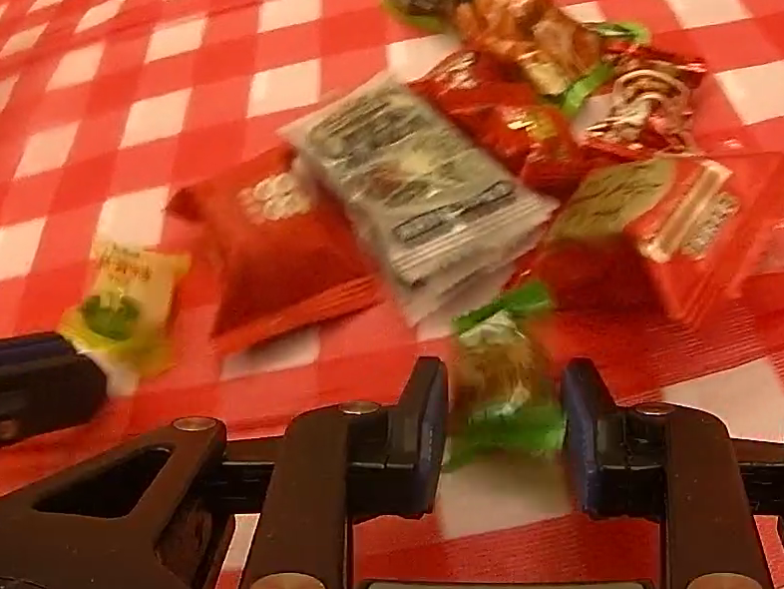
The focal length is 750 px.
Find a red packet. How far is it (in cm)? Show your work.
Location: (282, 248)
Endpoints: (213, 264), (347, 219)
Size in the image = √((347 − 213)² + (264 − 219)²) = 141 px
Physical size ≈ 4.0 cm
Distance = focal length × physical size / size in the image = 750 × 4.0 / 141 = 21.3 cm
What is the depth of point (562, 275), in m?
0.177
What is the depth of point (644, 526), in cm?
14.7
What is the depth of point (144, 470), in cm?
8.0
